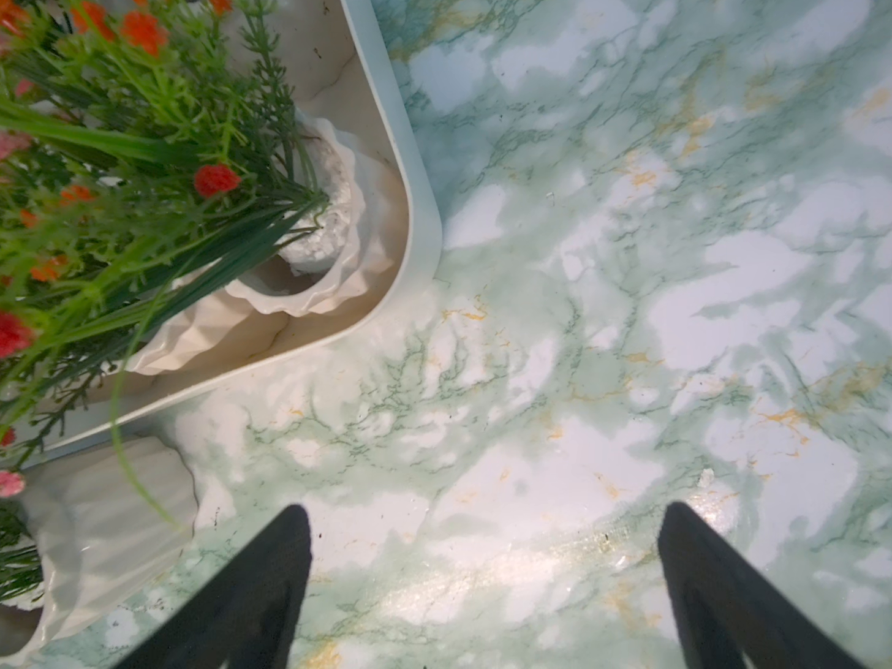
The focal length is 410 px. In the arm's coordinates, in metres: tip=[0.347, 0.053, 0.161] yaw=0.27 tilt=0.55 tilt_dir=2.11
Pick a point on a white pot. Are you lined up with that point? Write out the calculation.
White pot: pixel (106, 542)
Going straight down, the gripper lands at: (517, 402)
Error right in the picture: about -0.214 m
Error up in the picture: about -0.066 m
Picture right, in the arm's axes = (cos(yaw), sin(yaw)) = (cos(0.27), sin(0.27)) = (0.964, 0.267)
Picture up, in the arm's axes = (-sin(yaw), cos(yaw)) = (-0.267, 0.964)
Move = error right * picture right + error up * picture up = -0.214 * (0.964, 0.267) + (-0.066) * (-0.267, 0.964) = (-0.189, -0.121) m
Target = tip + move = (0.347, 0.053) + (-0.189, -0.121) = (0.158, -0.068) m
Length of the move = sqrt((-0.189)^2 + (-0.121)^2) = 0.224 m
Lined up (within 0.02 m)? 0.224 >= 0.02, so no
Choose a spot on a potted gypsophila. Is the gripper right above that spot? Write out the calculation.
Potted gypsophila: pixel (102, 165)
Going straight down, the gripper lands at: (517, 402)
Error right in the picture: about -0.107 m
Error up in the picture: about 0.085 m
Picture right, in the arm's axes = (cos(yaw), sin(yaw)) = (cos(0.27), sin(0.27)) = (0.964, 0.267)
Picture up, in the arm's axes = (-sin(yaw), cos(yaw)) = (-0.267, 0.964)
Move = error right * picture right + error up * picture up = -0.107 * (0.964, 0.267) + 0.085 * (-0.267, 0.964) = (-0.126, 0.053) m
Target = tip + move = (0.347, 0.053) + (-0.126, 0.053) = (0.221, 0.106) m
Length of the move = sqrt((-0.126)^2 + 0.053^2) = 0.137 m
Lined up (within 0.02 m)? 0.137 >= 0.02, so no
